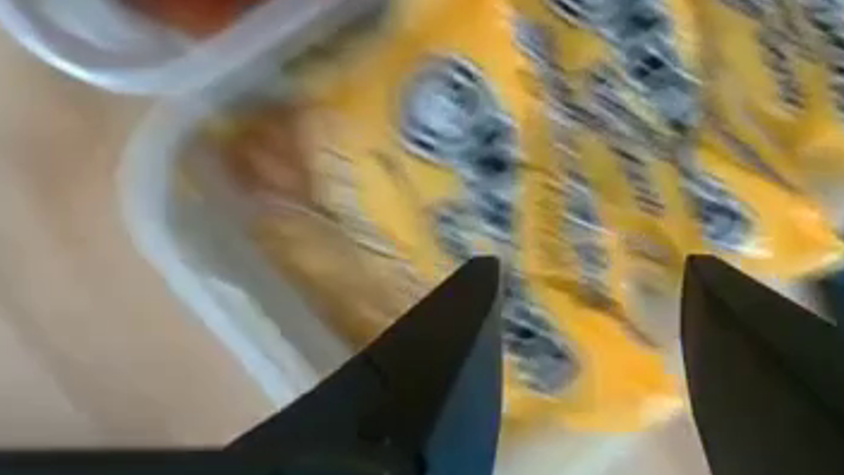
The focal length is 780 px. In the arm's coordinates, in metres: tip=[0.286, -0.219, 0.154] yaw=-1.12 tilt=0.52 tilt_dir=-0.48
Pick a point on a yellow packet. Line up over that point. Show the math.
Yellow packet: pixel (806, 32)
Where the gripper would land: (433, 223)
Error right in the picture ≈ 0.097 m
Error up in the picture ≈ 0.045 m
Picture right, in the arm's axes = (cos(yaw), sin(yaw)) = (cos(-1.12), sin(-1.12)) = (0.436, -0.900)
Picture up, in the arm's axes = (-sin(yaw), cos(yaw)) = (0.900, 0.436)
Move = error right × picture right + error up × picture up = 0.097 × (0.436, -0.900) + 0.045 × (0.900, 0.436) = (0.083, -0.068) m
Goal = tip + move = (0.286, -0.219) + (0.083, -0.068) = (0.369, -0.287) m
Distance to move = √(0.083² + (-0.068)²) = 0.107 m
Lined up before the move (within 0.02 m)? 0.107 ≥ 0.02, so no
